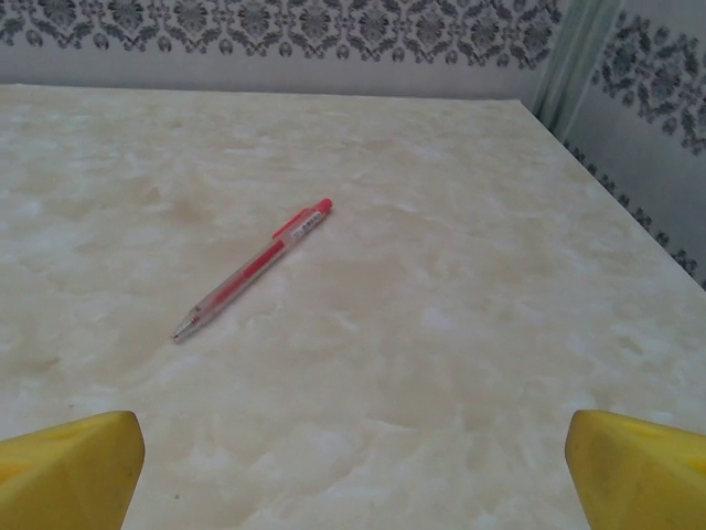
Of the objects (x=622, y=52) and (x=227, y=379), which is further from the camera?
(x=622, y=52)

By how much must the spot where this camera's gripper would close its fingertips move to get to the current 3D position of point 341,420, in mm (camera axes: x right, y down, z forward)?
(-6, 32, 100)

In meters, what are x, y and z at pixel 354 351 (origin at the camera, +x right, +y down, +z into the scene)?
(0.001, 0.042, 0.222)

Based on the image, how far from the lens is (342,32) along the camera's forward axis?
17.41 inches

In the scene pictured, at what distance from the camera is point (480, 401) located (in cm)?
20.6

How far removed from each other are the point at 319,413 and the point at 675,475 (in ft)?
0.49

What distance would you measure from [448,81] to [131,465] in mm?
497

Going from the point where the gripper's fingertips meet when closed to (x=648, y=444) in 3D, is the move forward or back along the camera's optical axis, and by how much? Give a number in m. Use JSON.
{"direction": "back", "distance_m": 0.020}

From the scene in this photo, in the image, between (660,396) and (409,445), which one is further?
(660,396)

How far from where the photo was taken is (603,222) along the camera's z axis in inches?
12.95

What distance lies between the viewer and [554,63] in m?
0.48

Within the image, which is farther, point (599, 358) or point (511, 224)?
point (511, 224)

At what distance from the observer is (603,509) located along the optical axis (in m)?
0.08

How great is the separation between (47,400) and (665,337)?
1.048ft

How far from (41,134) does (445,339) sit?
36.8cm

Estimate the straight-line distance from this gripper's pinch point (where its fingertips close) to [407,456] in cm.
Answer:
10.3

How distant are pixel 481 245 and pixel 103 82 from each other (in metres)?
0.42

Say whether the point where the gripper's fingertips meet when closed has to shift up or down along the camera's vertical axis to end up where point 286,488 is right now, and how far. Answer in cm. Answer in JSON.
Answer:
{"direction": "down", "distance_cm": 5.1}

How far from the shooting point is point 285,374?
0.21 meters

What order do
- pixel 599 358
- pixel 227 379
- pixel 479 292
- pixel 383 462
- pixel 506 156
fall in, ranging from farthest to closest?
pixel 506 156
pixel 479 292
pixel 599 358
pixel 227 379
pixel 383 462

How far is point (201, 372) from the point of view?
0.674ft

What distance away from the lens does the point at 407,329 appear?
0.24 metres

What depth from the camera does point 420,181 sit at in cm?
35.2

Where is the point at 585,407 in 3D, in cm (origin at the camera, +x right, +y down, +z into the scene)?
(11.2, 6.7, 20.8)

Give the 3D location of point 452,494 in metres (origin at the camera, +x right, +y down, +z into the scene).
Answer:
(0.040, 0.090, 0.173)

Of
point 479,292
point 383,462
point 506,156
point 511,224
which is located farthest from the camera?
point 506,156

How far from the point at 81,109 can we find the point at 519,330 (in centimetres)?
42.0
